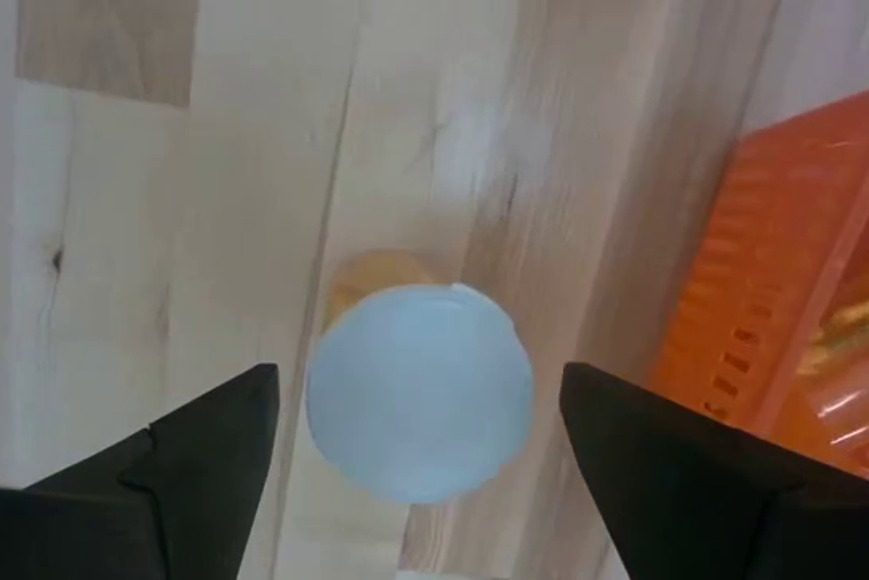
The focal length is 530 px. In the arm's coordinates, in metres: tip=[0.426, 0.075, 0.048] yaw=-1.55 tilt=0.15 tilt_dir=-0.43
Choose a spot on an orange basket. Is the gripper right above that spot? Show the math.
Orange basket: pixel (794, 242)
Spot straight below the gripper: (420, 381)
Gap right in the image ≈ 0.092 m
Gap up in the image ≈ 0.027 m
Image right, in the arm's axes = (cos(yaw), sin(yaw)) = (cos(-1.55), sin(-1.55)) = (0.021, -1.000)
Image up, in the arm's axes = (-sin(yaw), cos(yaw)) = (1.000, 0.021)
Move = gap right × image right + gap up × image up = 0.092 × (0.021, -1.000) + 0.027 × (1.000, 0.021) = (0.029, -0.091) m
New position = tip + move = (0.426, 0.075) + (0.029, -0.091) = (0.455, -0.016) m
Distance to move = √(0.029² + (-0.091)²) = 0.096 m
Lined up (within 0.02 m)? 0.096 ≥ 0.02, so no
